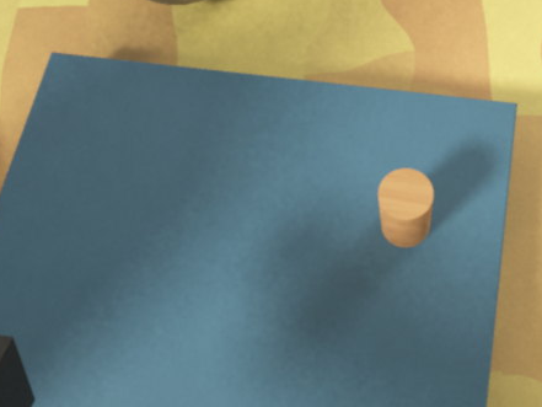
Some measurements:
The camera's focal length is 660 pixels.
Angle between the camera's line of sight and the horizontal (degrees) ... 67
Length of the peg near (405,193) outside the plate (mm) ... 20
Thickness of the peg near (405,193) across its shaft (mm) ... 11
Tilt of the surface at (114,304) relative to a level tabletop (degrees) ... 0
